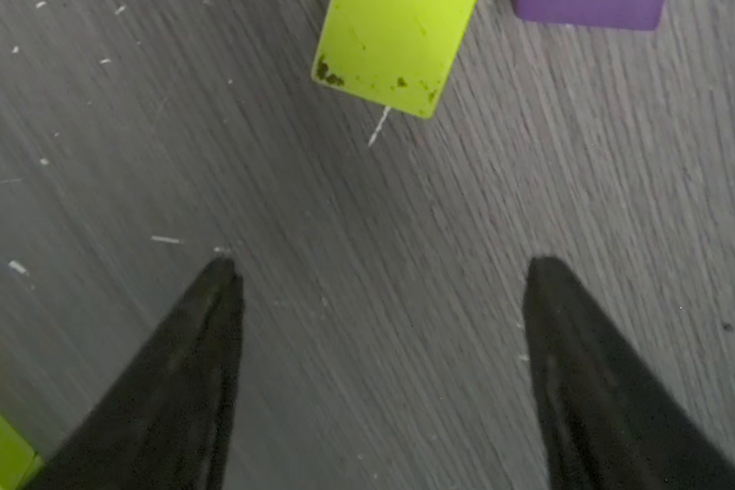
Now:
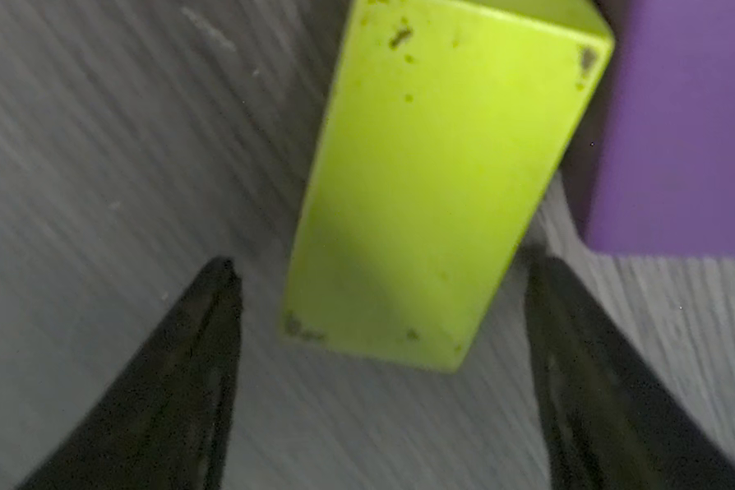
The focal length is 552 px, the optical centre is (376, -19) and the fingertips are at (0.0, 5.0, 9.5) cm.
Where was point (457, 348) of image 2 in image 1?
[431, 95]
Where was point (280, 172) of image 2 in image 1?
out of view
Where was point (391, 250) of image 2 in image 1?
[390, 8]
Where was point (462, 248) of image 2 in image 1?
[436, 9]
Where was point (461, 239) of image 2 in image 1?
[436, 1]
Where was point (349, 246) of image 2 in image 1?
[363, 5]
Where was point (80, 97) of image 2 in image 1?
out of view
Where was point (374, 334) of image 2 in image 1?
[375, 80]
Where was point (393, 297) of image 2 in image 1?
[389, 49]
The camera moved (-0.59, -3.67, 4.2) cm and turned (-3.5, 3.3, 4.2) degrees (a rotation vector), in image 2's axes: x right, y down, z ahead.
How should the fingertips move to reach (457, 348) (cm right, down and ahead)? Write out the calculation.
Match in image 1: (431, 95)
Lens distortion: small
With the camera's turn undone = (431, 95) rotated by (3.5, -3.3, -4.2) degrees = (405, 57)
Parallax in y = 57 - 348 = -291 px
Pixels from centre = 57 - (-19) = 76 px
Depth = (focal length * move down - pixels from centre * move ahead) / parallax = (552 * (-3.67) - 76 * 4.2) / (-291) = (-2025.84 - 319.2) / (-291) = -2345.04 / (-291) = 8.1 cm
Right of the camera ~ 1.2 cm
Down from the camera ~ 5.0 cm
From the fingertips = (right, down, depth) - fingertips = (1.2, 5.0, 8.1) - (0.0, 5.0, 9.5) = (1.2, 0.0, -1.4) cm
Between the fingers? yes
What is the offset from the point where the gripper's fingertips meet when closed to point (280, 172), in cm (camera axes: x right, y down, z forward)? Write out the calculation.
Match in image 1: out of view, so can't triangulate
Estimated depth ~ 9.1 cm
Right of the camera ~ -1.6 cm
Down from the camera ~ 3.0 cm
From the fingertips = (right, down, depth) - fingertips = (-1.6, 3.0, 9.1) - (0.0, 5.0, 9.5) = (-1.6, -2.0, -0.4) cm
Between the fingers? no
